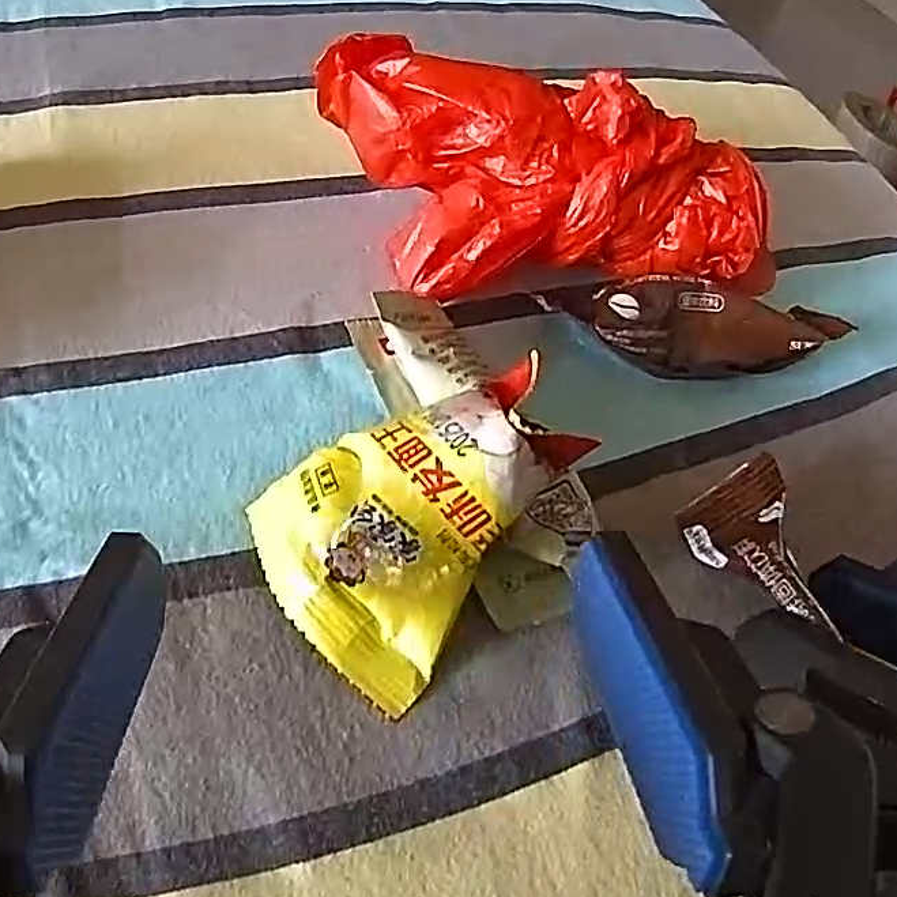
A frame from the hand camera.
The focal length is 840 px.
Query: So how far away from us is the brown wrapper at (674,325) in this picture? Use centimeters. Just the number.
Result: 19.9
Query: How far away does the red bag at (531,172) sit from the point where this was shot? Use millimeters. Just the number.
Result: 189
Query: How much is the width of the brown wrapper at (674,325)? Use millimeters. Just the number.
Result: 25
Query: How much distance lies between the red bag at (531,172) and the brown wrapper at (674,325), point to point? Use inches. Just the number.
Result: 2.1
